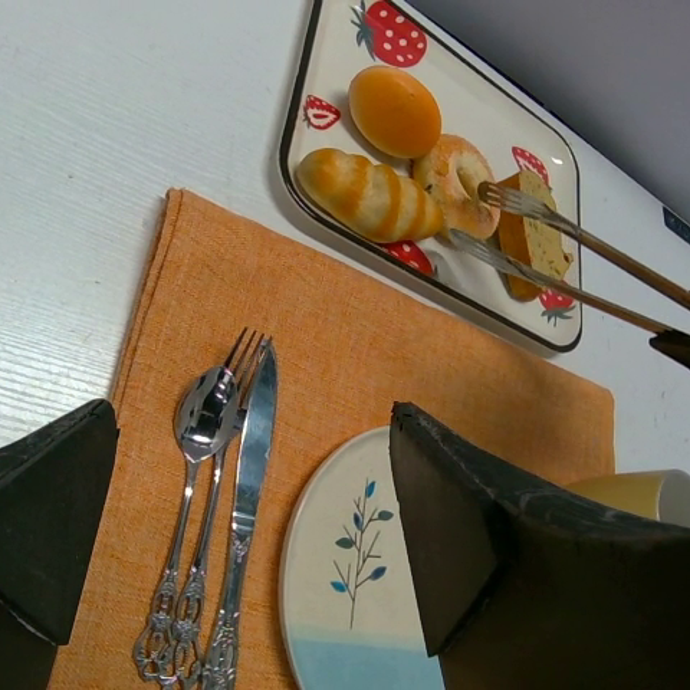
Q: Answer up or down. In the frame, which way is the cake slice at column 529, row 240 from the yellow mug at column 670, row 496?
A: Up.
Q: The cake slice at column 529, row 240 is the destination. Which way should the plate at column 354, row 638 be pushed: left or right?
A: Right.
Q: To be centred horizontally in the shot, must the yellow mug at column 670, row 496 move to the right or to the left?
A: Left.
